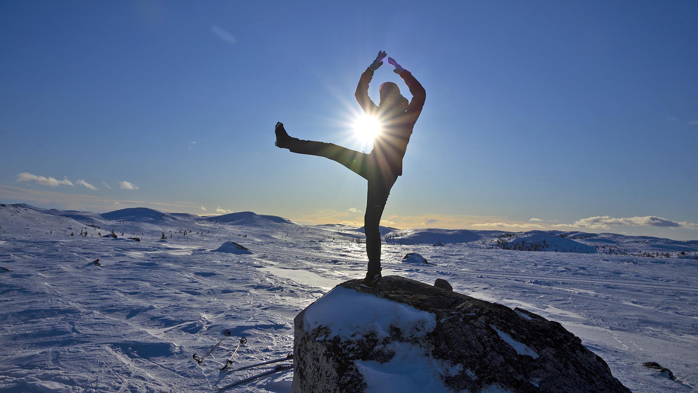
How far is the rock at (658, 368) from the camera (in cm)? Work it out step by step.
Edge pixels: (642, 363), (675, 378)
True span ≈ 37.0 cm
Span in the image = sqrt((675 - 642)^2 + (378 - 363)^2) = 36 px
Focal length ≈ 330 px
Depth = focal length * true span / span in the image = 330 * 37.0 / 36 = 339.2 cm
